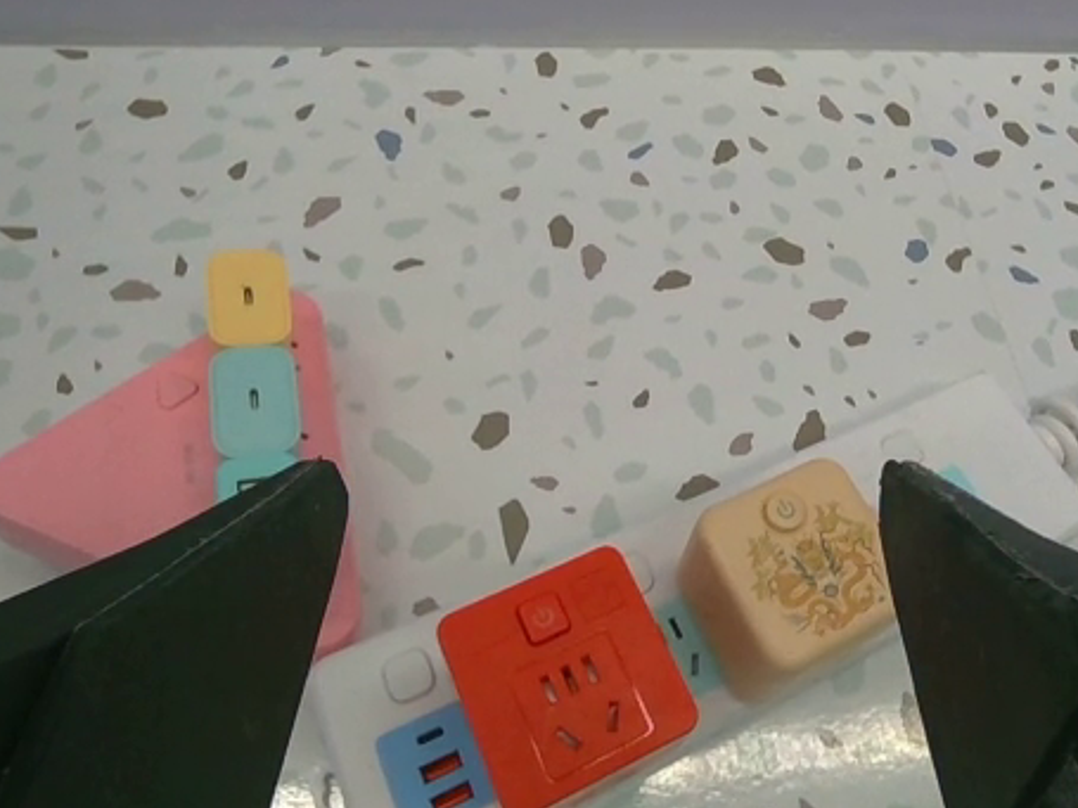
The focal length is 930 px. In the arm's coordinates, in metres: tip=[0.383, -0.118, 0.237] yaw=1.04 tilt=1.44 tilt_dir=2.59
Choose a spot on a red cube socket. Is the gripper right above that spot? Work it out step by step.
Red cube socket: pixel (574, 688)
Going straight down, the gripper lands at: (576, 684)
Gap right in the picture ~ -0.001 m
Gap up in the picture ~ -0.001 m
Picture right, in the arm's axes = (cos(yaw), sin(yaw)) = (cos(1.04), sin(1.04)) = (0.506, 0.862)
Picture up, in the arm's axes = (-sin(yaw), cos(yaw)) = (-0.862, 0.506)
Move = gap right * picture right + gap up * picture up = -0.001 * (0.506, 0.862) + (-0.001) * (-0.862, 0.506) = (0.000, -0.001) m
Goal = tip + move = (0.383, -0.118) + (0.000, -0.001) = (0.383, -0.119) m
Length of the move = sqrt(0.000**2 + (-0.001)**2) = 0.001 m
Lined up (within 0.02 m)? 0.001 < 0.02, so yes
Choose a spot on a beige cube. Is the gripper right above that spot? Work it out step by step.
Beige cube: pixel (783, 569)
Going straight down, the gripper lands at: (576, 684)
Gap right in the picture ~ 0.063 m
Gap up in the picture ~ 0.036 m
Picture right, in the arm's axes = (cos(yaw), sin(yaw)) = (cos(1.04), sin(1.04)) = (0.506, 0.862)
Picture up, in the arm's axes = (-sin(yaw), cos(yaw)) = (-0.862, 0.506)
Move = gap right * picture right + gap up * picture up = 0.063 * (0.506, 0.862) + 0.036 * (-0.862, 0.506) = (0.001, 0.073) m
Goal = tip + move = (0.383, -0.118) + (0.001, 0.073) = (0.384, -0.045) m
Length of the move = sqrt(0.001**2 + 0.073**2) = 0.073 m
Lined up (within 0.02 m)? 0.073 >= 0.02, so no
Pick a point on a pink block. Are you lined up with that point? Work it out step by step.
Pink block: pixel (119, 472)
Going straight down, the gripper lands at: (576, 684)
Gap right in the picture ~ -0.160 m
Gap up in the picture ~ 0.077 m
Picture right, in the arm's axes = (cos(yaw), sin(yaw)) = (cos(1.04), sin(1.04)) = (0.506, 0.862)
Picture up, in the arm's axes = (-sin(yaw), cos(yaw)) = (-0.862, 0.506)
Move = gap right * picture right + gap up * picture up = -0.160 * (0.506, 0.862) + 0.077 * (-0.862, 0.506) = (-0.147, -0.099) m
Goal = tip + move = (0.383, -0.118) + (-0.147, -0.099) = (0.236, -0.217) m
Length of the move = sqrt((-0.147)**2 + (-0.099)**2) = 0.177 m
Lined up (within 0.02 m)? 0.177 >= 0.02, so no
